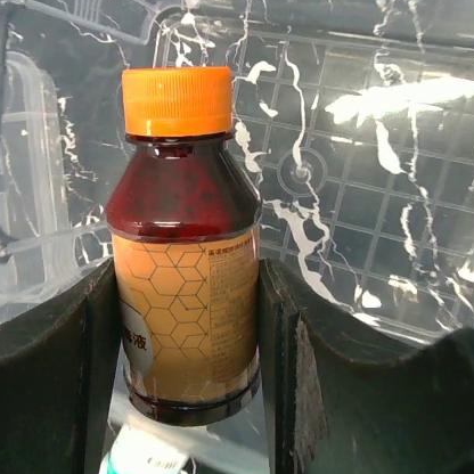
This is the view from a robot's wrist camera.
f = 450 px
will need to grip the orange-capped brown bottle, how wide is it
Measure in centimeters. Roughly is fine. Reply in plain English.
roughly 4 centimeters
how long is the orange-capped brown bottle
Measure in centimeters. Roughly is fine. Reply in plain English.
10 centimeters or so.
